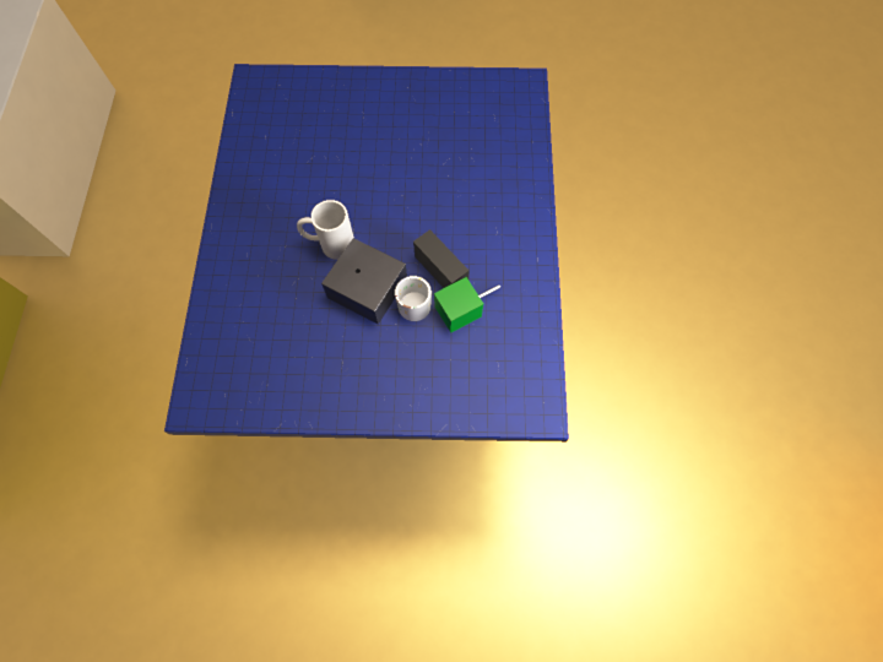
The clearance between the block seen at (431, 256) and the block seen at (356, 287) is 4.2 cm.
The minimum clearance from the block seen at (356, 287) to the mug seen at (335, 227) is 1.1 cm.
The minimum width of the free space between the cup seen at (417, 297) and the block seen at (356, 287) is 0.9 cm.
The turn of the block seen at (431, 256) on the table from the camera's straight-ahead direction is 39 deg.
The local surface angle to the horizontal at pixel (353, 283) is 0 deg.
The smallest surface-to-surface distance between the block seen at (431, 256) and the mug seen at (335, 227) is 12.2 cm.
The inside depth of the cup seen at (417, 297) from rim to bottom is 5.8 cm.
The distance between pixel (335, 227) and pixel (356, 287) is 17.1 cm.
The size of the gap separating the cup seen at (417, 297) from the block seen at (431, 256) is 3.5 cm.
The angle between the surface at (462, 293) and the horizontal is 0 deg.
